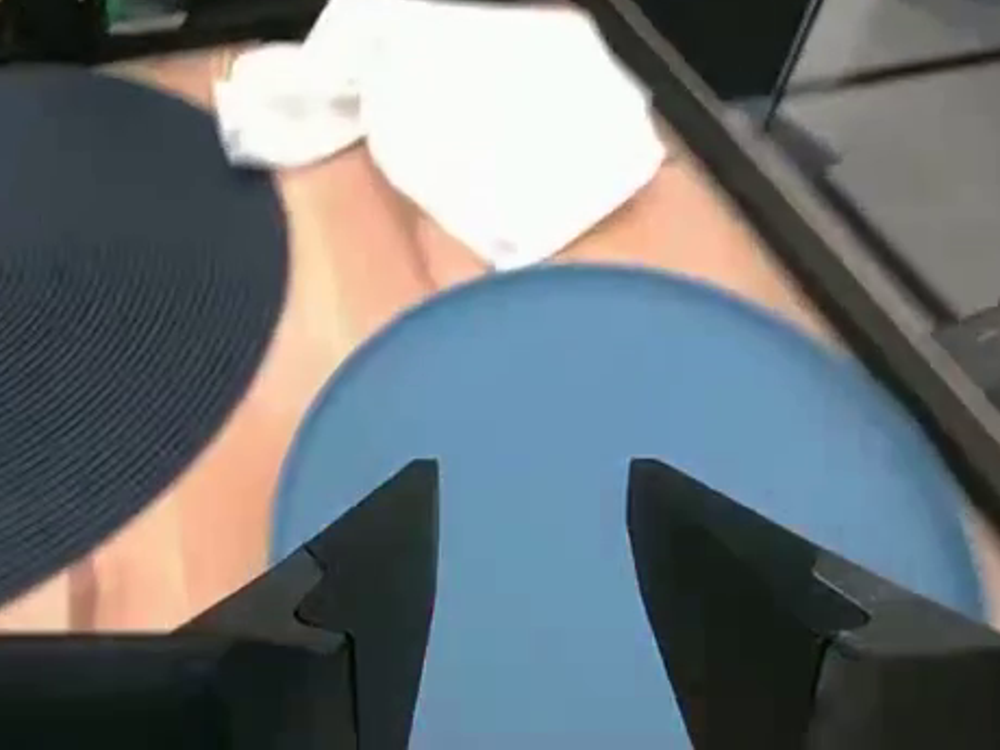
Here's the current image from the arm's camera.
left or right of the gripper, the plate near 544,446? right
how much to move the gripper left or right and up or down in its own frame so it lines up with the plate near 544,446 right: 24 mm and down: 87 mm
